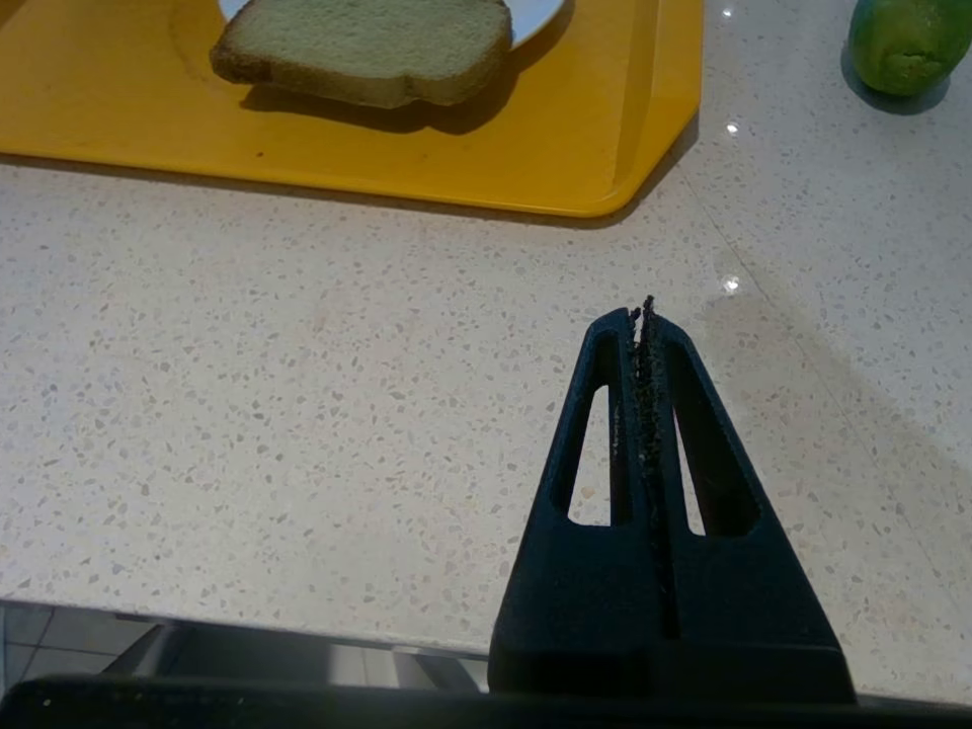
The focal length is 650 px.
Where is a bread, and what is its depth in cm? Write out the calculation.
Location: (382, 54)
Edge pixels: (211, 54), (506, 54)
Apparent span = 506 - 211 = 295 px
Real span: about 14.6 cm
Depth = focal length * real span / apparent span = 650 * 14.6 / 295 = 32.2 cm
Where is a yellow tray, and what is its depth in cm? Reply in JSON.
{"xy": [67, 79], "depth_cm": 35.3}
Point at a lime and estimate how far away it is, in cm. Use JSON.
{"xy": [913, 33], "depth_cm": 33.0}
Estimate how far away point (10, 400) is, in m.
0.264
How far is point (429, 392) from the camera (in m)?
0.272
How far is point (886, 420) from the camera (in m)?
0.274
